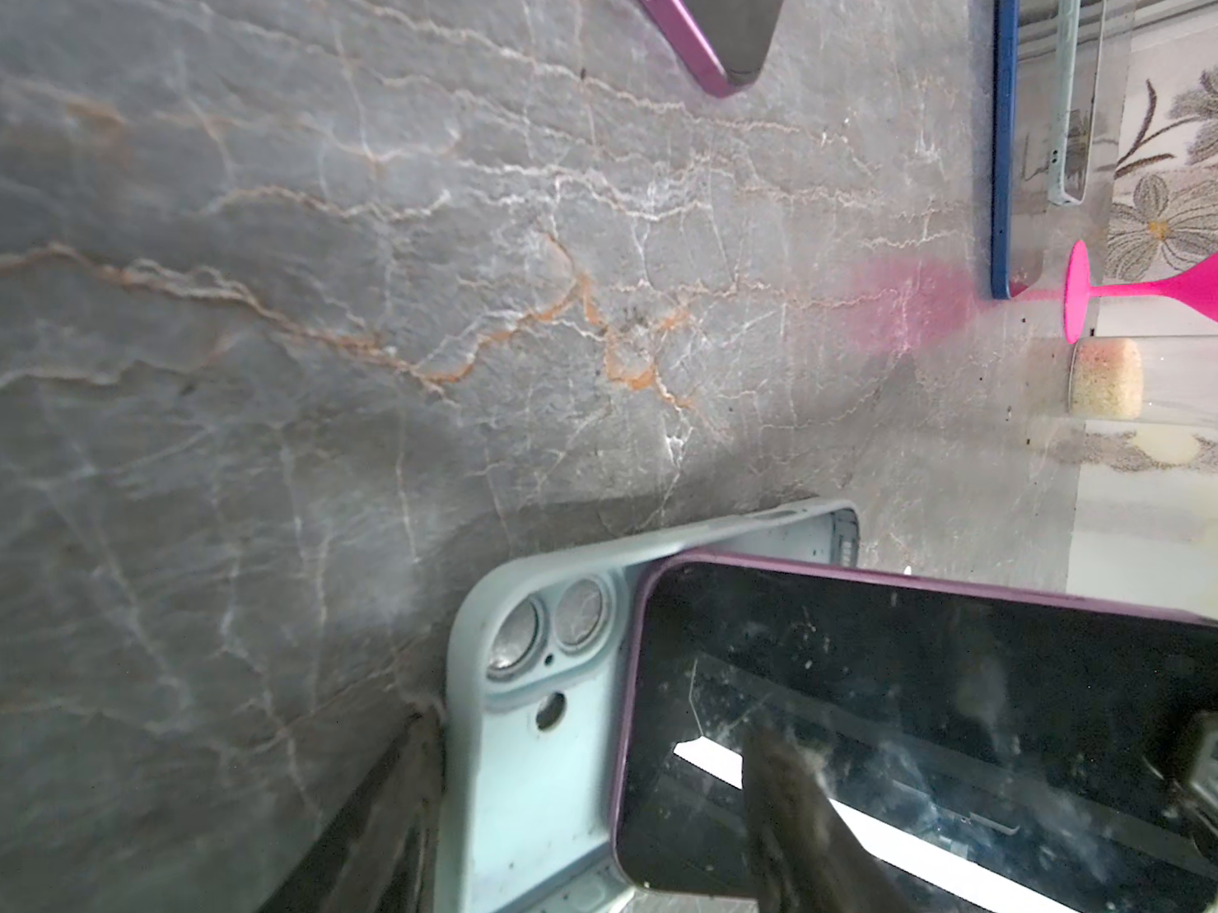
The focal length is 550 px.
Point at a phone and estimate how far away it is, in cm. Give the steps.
Pixel: (990, 712)
Opposite edges: (623, 712), (1168, 780)
Span in the image = √((1168 − 623)² + (780 − 712)²) = 549 px
Actual span ≈ 12.5 cm
Depth = focal length × actual span ÷ span in the image = 550 × 12.5 ÷ 549 = 12.5 cm
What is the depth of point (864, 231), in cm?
19.2
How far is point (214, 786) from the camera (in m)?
0.08
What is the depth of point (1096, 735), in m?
0.12
